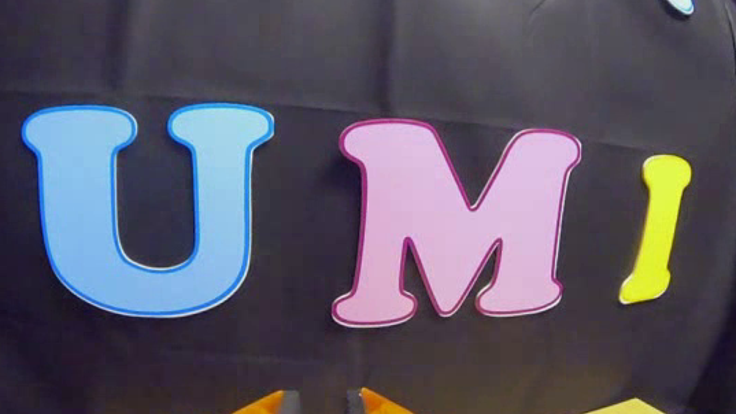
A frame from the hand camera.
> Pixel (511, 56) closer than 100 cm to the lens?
Yes
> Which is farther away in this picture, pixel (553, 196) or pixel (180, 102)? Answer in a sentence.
Checking pixel (553, 196) against pixel (180, 102), the farther from the camera turns out to be pixel (553, 196).
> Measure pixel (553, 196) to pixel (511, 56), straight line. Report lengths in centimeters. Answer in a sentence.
As the crow flies, pixel (553, 196) to pixel (511, 56) is 23.4 cm.
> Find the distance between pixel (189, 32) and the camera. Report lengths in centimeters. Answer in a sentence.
The camera sees pixel (189, 32) at a depth of 46.2 cm.
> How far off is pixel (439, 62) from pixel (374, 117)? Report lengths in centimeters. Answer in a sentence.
The direct distance between pixel (374, 117) and pixel (439, 62) works out to 12.5 cm.
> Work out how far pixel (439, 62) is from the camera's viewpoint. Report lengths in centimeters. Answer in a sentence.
Along the camera's viewing axis, pixel (439, 62) is 54.4 cm out.
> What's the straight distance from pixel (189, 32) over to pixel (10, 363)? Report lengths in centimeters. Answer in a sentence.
From pixel (189, 32) to pixel (10, 363) it is 63.9 cm.
